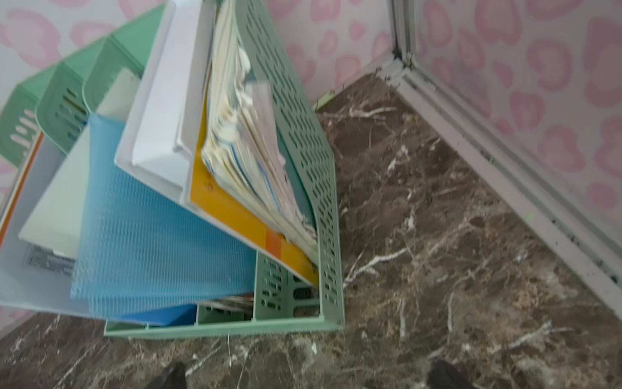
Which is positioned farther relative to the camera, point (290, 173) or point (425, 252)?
point (425, 252)

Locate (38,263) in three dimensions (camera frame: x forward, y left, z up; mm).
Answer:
(259, 261, -62)

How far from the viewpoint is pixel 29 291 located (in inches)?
9.84

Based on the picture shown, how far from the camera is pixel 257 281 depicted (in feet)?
1.077

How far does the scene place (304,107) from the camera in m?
0.366

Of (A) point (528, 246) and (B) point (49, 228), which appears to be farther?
(A) point (528, 246)

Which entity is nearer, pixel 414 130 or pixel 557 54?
pixel 557 54

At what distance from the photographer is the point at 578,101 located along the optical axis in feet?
1.065

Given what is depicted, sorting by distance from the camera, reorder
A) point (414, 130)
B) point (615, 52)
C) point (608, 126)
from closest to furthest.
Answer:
point (615, 52) → point (608, 126) → point (414, 130)

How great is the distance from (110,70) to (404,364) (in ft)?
1.439

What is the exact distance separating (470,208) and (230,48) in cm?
33.0

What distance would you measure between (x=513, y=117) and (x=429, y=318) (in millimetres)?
297

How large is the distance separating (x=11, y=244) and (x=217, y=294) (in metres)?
0.184

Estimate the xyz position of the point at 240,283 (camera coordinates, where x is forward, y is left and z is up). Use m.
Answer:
(0.329, 0.085, -0.100)

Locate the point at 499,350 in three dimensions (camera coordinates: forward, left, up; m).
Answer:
(0.293, -0.202, -0.156)

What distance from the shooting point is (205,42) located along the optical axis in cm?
22.9

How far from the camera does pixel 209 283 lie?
11.24 inches

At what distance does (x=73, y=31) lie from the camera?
36.1 centimetres

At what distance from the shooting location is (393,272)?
36.5 centimetres

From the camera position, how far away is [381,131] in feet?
1.542

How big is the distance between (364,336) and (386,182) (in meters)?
0.206

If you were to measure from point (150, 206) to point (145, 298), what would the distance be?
75mm

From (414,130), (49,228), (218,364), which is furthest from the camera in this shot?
(414,130)
